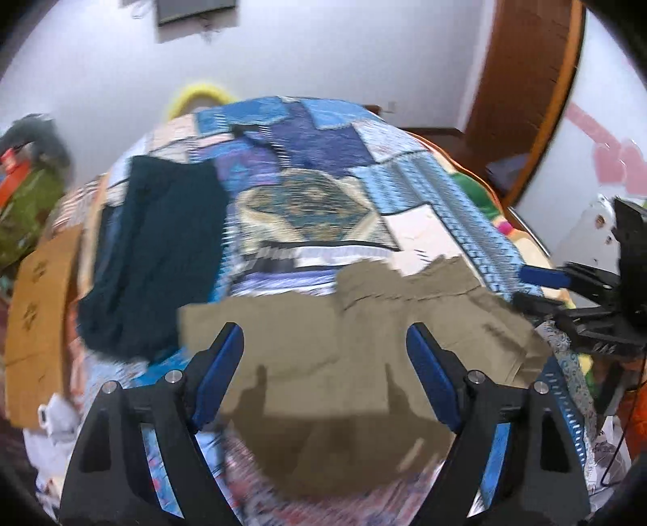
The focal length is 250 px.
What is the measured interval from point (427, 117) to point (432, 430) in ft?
7.169

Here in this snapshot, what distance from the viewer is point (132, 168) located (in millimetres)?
294

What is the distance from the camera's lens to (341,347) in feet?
0.624

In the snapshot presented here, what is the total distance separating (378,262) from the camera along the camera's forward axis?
24.7cm

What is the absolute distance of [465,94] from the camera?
5.218ft

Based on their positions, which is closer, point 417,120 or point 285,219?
point 285,219

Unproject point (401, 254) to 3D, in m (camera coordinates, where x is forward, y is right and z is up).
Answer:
(0.346, 0.110, 0.009)

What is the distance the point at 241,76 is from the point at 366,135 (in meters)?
0.983

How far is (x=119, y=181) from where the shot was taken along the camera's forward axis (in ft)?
1.343

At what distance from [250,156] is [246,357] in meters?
0.453

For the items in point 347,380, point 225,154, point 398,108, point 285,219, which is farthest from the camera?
point 398,108

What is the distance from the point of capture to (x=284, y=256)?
0.285 metres

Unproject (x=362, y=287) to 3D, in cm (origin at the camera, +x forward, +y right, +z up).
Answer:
(22.3, 3.4, -2.4)

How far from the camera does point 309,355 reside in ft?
0.598

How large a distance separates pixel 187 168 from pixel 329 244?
0.286 meters

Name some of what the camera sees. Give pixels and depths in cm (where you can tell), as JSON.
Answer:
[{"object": "wooden board", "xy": [41, 323]}, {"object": "dark teal garment", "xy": [158, 251], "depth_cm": 29.4}, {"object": "patchwork bedspread", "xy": [316, 202], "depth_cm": 33.8}]

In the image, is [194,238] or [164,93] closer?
[194,238]

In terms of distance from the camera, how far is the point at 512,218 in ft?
3.653
